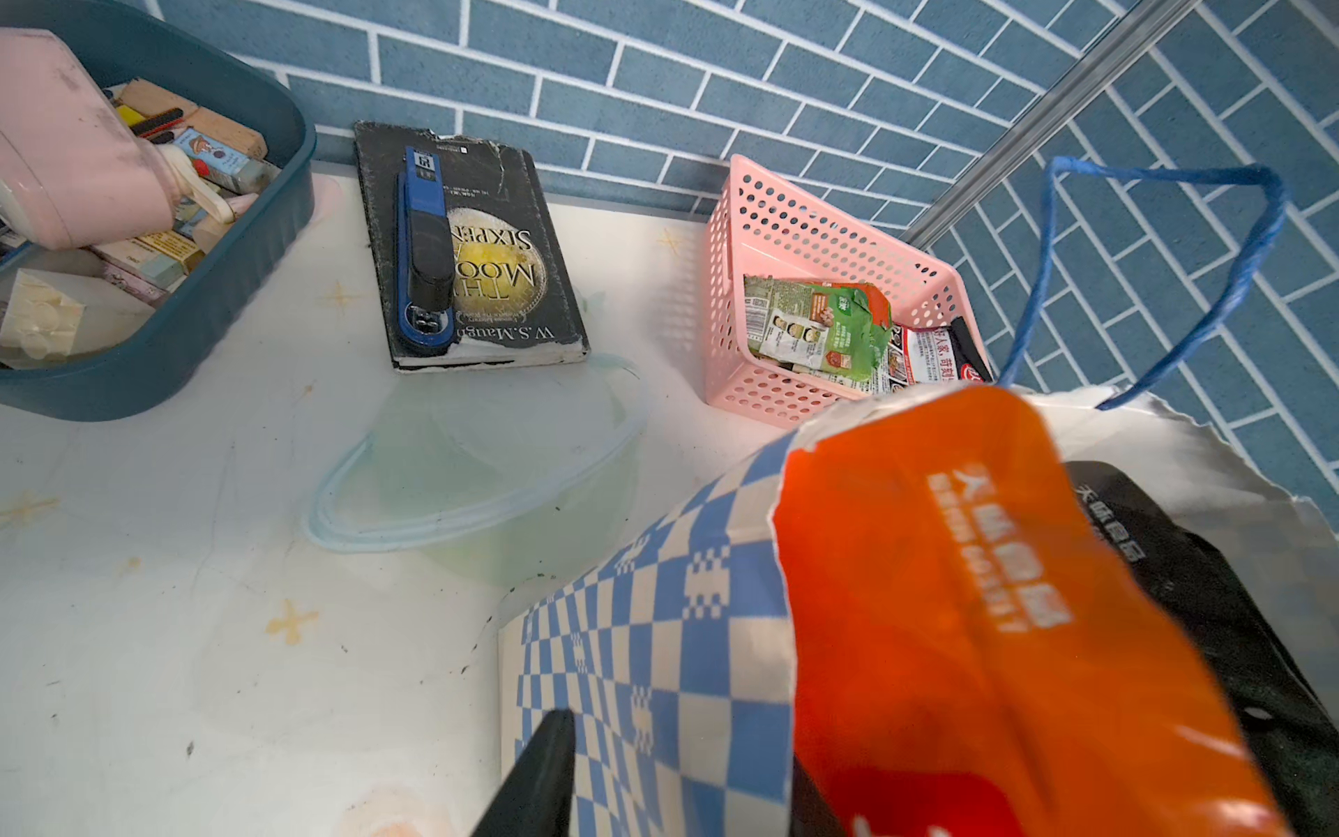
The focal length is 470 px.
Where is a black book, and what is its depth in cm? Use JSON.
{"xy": [518, 318], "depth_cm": 37.4}
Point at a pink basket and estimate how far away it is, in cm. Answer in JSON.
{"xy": [778, 234], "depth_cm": 55.7}
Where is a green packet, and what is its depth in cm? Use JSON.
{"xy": [820, 326], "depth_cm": 48.7}
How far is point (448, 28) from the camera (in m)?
0.34
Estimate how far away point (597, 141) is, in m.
0.46
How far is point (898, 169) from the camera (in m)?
0.63
